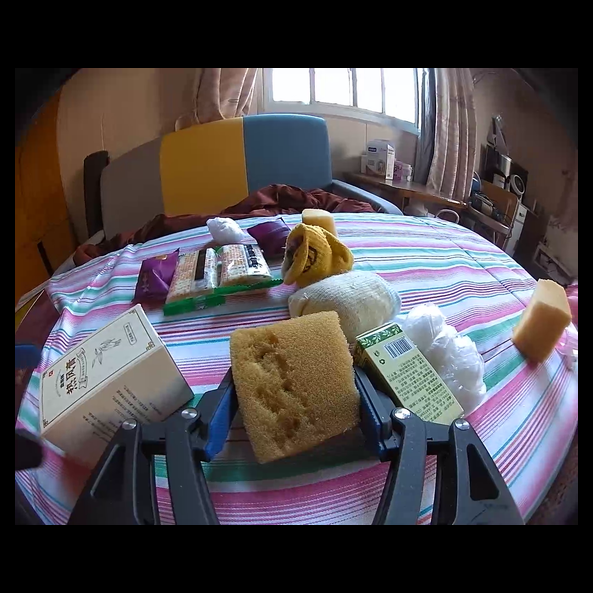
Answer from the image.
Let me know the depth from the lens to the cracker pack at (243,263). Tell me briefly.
Close to 20.8 cm.
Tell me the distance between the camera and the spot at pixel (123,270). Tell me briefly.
Maybe 25.2 cm.
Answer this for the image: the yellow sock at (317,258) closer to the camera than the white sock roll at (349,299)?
No.
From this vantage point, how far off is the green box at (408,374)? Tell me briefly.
Estimated at 9.8 cm.
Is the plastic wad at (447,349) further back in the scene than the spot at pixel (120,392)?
Yes.
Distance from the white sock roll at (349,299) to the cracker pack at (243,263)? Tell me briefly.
Roughly 12.0 cm.
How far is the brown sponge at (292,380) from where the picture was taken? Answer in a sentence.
It's 9.6 cm away.
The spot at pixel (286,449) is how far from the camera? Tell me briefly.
Around 8.3 cm.
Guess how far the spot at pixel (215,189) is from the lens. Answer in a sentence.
The spot at pixel (215,189) sits about 75.0 cm away.
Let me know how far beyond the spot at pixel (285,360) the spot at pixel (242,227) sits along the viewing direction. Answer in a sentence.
The spot at pixel (242,227) is 25.6 cm farther back.
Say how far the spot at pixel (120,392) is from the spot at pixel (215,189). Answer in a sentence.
That's roughly 90.9 cm.
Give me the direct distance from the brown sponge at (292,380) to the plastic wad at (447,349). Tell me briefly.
Best guess: 9.4 cm.
